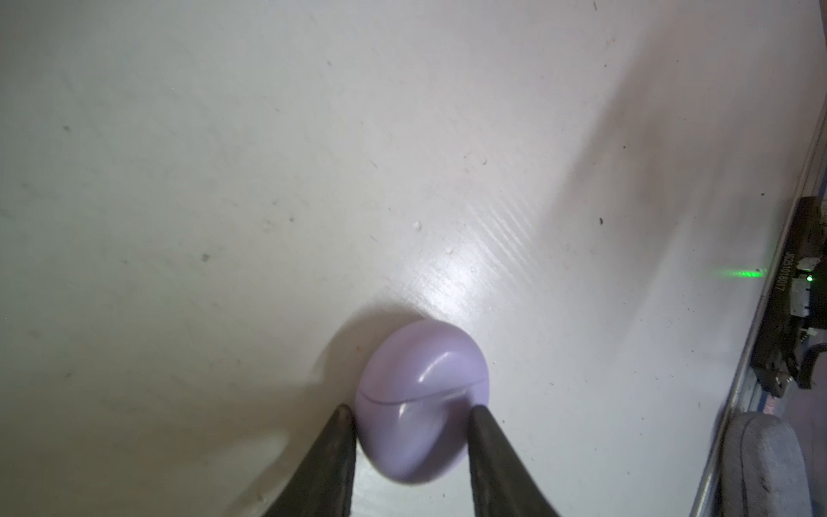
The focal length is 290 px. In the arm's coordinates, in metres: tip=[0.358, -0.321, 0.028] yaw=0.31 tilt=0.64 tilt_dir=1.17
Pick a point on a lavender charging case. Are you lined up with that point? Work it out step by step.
Lavender charging case: pixel (423, 383)
Where the gripper would land if lowered vertically: (411, 424)
Gap right in the picture ≈ -0.001 m
Gap up in the picture ≈ 0.016 m
Picture right, in the arm's axes = (cos(yaw), sin(yaw)) = (cos(0.31), sin(0.31)) = (0.952, 0.305)
Picture up, in the arm's axes = (-sin(yaw), cos(yaw)) = (-0.305, 0.952)
Move = gap right · picture right + gap up · picture up = -0.001 · (0.952, 0.305) + 0.016 · (-0.305, 0.952) = (-0.006, 0.015) m
Goal = tip + move = (0.358, -0.321) + (-0.006, 0.015) = (0.352, -0.306) m
Length of the move = √((-0.006)² + 0.015²) = 0.016 m
Lined up (within 0.02 m)? 0.016 < 0.02, so yes
